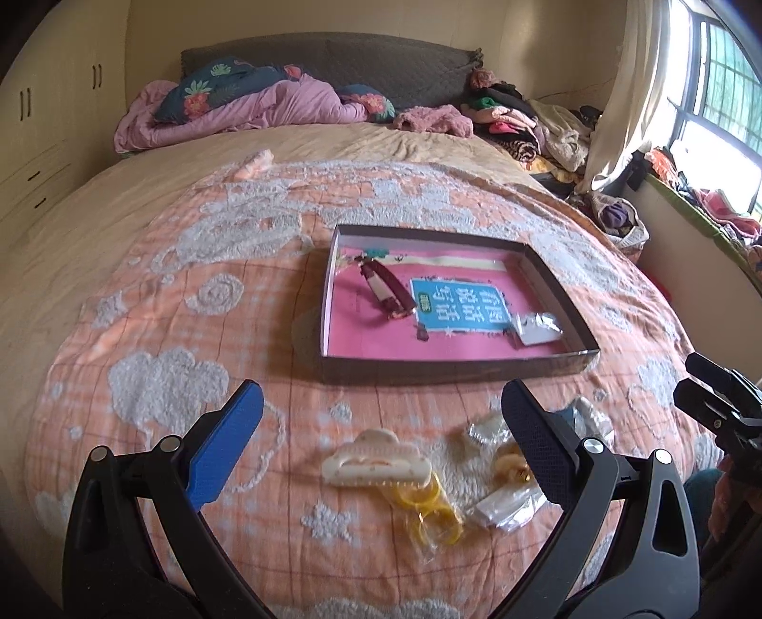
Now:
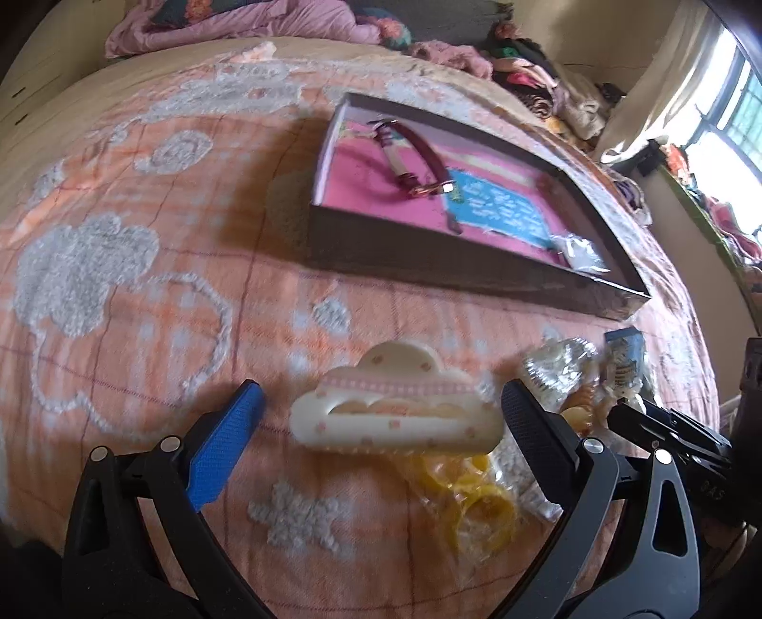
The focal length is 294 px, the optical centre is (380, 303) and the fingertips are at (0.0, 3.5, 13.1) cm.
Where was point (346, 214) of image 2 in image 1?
[342, 358]
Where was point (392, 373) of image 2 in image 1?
[372, 444]
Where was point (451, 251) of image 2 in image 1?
[407, 369]
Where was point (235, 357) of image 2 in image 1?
[289, 440]
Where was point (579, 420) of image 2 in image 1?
[513, 463]
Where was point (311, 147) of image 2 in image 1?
[316, 284]
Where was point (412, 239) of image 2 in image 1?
[380, 367]
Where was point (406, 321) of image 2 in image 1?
[386, 411]
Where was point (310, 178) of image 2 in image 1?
[318, 325]
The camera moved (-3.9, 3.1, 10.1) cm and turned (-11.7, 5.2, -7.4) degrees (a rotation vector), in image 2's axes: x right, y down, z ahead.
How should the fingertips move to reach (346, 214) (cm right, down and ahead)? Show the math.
Same point in image 1: (342, 358)
Lens distortion: small
Corrected for the turn = (342, 358) rotated by (11.7, -5.2, 7.4) degrees = (312, 291)
Parallax in y = 291 - 214 = 77 px
Pixels from centre = 291 - 303 = -12 px
Depth = (focal length * move down - pixels from centre * move ahead) / parallax = (294 * 3.1 - (-12) * 10.1) / 77 = (911.4 - (-121.2)) / 77 = 1032.6 / 77 = 13.4 cm
Right of the camera: about -1.6 cm
Down from the camera: about -4.2 cm
Offset = (right, down, depth) - fingertips = (-1.6, -4.2, 13.4) - (0.0, 3.5, 13.1) = (-1.6, -7.7, 0.3) cm
Between the fingers? no
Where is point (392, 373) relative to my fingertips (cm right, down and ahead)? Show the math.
Same point in image 1: (372, 444)
Lens distortion: small
Corrected for the turn = (372, 444) rotated by (11.7, -5.2, 7.4) degrees = (333, 373)
Parallax in x = 333 - 392 = -59 px
Pixels from centre = 333 - 380 = -47 px
Depth = (focal length * move right - pixels from centre * move ahead) / parallax = (294 * (-3.9) - (-47) * 10.1) / (-59) = (-1146.6 - (-474.7)) / (-59) = -671.9 / (-59) = 11.4 cm
Right of the camera = (x - centre x) * depth / focal length = (392 - 380) * 11.4 / 294 = 0.5 cm
Down from the camera = (y - centre y) * depth / focal length = (373 - 303) * 11.4 / 294 = 2.7 cm
Offset = (right, down, depth) - fingertips = (0.5, 2.7, 11.4) - (0.0, 3.5, 13.1) = (0.5, -0.8, -1.7) cm
Between the fingers? maybe
